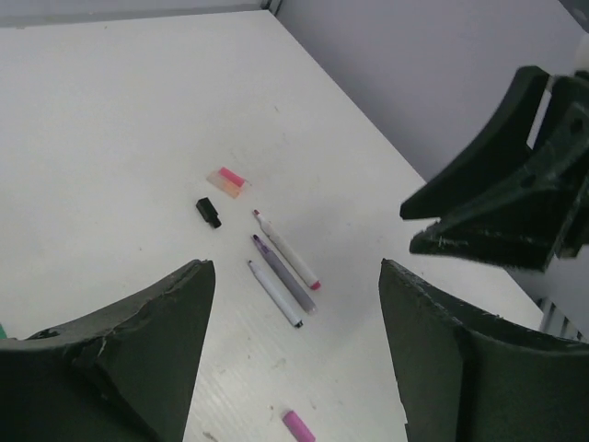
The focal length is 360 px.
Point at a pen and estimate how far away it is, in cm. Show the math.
Position in the image: (304, 299)
Endpoints: (253, 235), (314, 312)
Size in pixels = √((314 - 253)² + (312 - 235)²) = 98 px
Actual size ≈ 10.5 cm
Depth = focal length × actual size / size in pixels = 360 × 10.5 / 98 = 38.6 cm
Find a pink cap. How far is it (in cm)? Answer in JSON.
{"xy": [291, 419], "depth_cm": 31.6}
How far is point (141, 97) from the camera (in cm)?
42.8
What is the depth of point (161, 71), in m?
0.464
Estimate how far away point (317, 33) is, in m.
0.655
